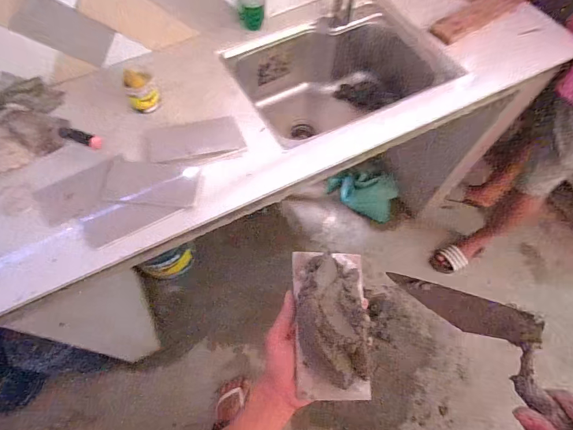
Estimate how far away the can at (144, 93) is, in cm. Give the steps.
Edges: (131, 68), (149, 113)
Actual span ≈ 11.5 cm
Apparent span = √((149 − 131)² + (113 − 68)²) = 48 px
Focal length ≈ 330 px
Distance = focal length × actual span / apparent span = 330 × 11.5 / 48 = 79.1 cm
